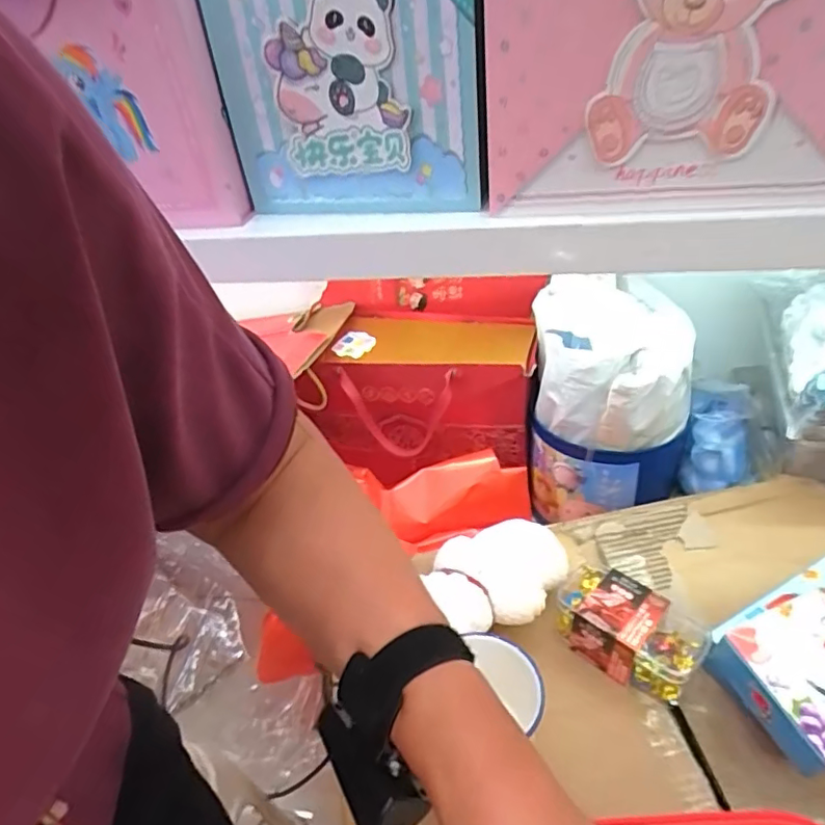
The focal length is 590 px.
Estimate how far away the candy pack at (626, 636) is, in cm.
50.3
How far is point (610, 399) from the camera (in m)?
0.629
